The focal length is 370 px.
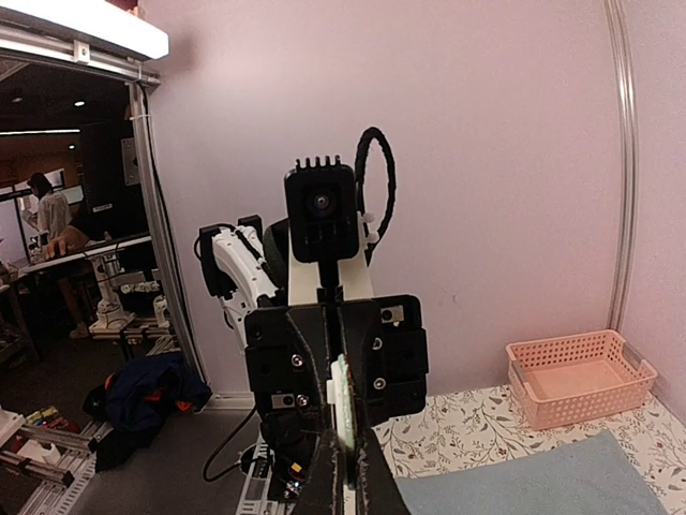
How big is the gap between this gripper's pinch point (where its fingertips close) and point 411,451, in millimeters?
593

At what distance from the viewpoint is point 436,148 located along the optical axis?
2.144ft

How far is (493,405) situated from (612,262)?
439 mm

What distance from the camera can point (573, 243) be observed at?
0.696 m

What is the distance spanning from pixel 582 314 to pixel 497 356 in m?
0.237

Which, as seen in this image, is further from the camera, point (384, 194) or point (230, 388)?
point (230, 388)

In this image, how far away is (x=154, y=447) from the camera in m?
0.624

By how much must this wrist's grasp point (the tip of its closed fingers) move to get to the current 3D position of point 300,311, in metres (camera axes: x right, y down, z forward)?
(-0.023, -0.025, 0.084)

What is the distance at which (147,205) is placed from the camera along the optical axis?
0.665 metres

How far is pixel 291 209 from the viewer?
0.178 m

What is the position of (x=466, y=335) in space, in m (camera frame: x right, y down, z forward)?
(0.268, 0.174, 0.758)

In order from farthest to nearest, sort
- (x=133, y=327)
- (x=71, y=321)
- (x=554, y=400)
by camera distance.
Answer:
(x=71, y=321) → (x=133, y=327) → (x=554, y=400)

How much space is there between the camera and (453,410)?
67.9 centimetres

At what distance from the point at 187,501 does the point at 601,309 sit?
3.219 feet

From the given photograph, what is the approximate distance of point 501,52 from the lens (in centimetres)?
59.2

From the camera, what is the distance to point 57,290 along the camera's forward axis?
2959 mm

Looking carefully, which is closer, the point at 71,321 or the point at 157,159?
the point at 157,159

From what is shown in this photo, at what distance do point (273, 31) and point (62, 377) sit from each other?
9.907ft

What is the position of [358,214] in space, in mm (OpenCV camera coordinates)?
(8, -22, 194)

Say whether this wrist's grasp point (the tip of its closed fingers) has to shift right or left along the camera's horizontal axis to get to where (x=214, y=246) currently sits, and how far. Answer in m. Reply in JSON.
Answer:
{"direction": "left", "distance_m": 0.178}

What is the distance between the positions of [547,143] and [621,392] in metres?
0.517

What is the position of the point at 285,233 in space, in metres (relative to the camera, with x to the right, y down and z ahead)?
(-0.043, -0.016, 0.268)

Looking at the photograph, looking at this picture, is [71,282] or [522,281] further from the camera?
[71,282]

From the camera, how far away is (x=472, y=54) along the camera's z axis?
59.7cm

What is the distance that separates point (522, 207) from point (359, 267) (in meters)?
0.593

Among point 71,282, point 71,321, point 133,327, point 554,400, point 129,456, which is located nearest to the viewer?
point 554,400

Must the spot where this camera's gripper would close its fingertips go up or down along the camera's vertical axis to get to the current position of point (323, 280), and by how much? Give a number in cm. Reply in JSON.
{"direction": "up", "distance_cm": 3.8}
